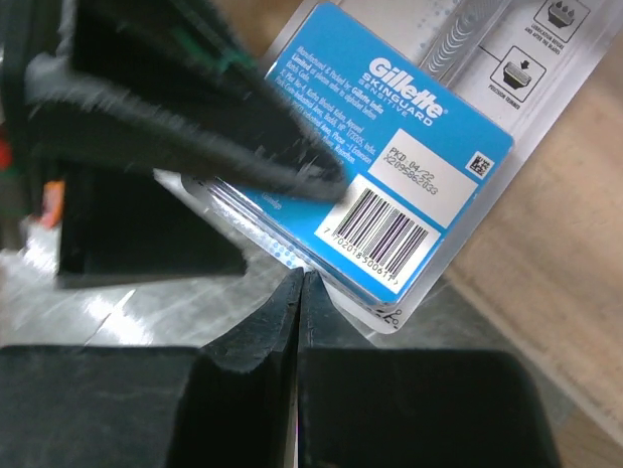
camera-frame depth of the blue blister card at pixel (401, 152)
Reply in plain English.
The distance between the lens and the blue blister card at pixel (401, 152) is 12.8 centimeters.
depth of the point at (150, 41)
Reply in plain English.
The distance between the lens and the point at (150, 41) is 9.7 centimeters.
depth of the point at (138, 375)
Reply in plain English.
The distance between the lens and the point at (138, 375) is 3.3 centimeters.
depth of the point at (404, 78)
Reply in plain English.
The distance between the lens and the point at (404, 78) is 13.0 centimeters.
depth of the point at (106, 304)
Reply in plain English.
The distance between the lens and the point at (106, 304) is 34.1 centimeters.
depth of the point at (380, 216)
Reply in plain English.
The distance between the lens and the point at (380, 216) is 12.7 centimeters.
